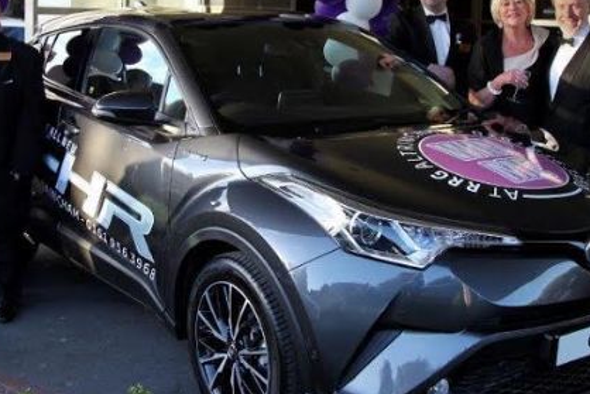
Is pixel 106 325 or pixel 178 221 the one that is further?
pixel 106 325

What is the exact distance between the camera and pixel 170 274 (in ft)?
13.9

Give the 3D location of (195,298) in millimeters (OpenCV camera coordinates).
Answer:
(-414, 420, 4063)

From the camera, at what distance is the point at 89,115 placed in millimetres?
5048

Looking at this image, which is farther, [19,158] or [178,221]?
[19,158]

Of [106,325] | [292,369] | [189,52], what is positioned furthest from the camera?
[106,325]

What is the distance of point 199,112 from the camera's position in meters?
4.22

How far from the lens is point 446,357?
3.31m

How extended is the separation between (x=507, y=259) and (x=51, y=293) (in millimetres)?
3355

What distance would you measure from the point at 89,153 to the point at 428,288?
2274 millimetres

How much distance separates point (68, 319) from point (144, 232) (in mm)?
1261

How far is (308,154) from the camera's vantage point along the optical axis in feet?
12.4

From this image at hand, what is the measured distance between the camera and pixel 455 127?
440 cm

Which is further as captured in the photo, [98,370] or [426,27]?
[426,27]

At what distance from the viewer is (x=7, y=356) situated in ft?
16.0

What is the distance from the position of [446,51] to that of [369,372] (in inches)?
123

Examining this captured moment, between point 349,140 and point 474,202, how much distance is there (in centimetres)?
70

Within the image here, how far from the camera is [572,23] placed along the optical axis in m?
5.19

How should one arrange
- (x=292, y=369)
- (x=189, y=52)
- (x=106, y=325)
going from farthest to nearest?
(x=106, y=325), (x=189, y=52), (x=292, y=369)

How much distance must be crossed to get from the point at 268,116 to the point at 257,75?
0.33 meters

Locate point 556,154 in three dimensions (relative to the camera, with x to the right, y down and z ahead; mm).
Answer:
(1143, -186, 4267)

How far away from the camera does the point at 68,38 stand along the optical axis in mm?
5556

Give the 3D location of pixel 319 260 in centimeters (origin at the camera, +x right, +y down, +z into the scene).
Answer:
(9, 22, 346)
